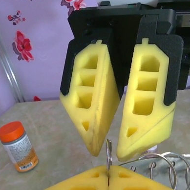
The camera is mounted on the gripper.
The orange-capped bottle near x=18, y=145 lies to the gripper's left.
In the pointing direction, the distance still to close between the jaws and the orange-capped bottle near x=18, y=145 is 9 inches.
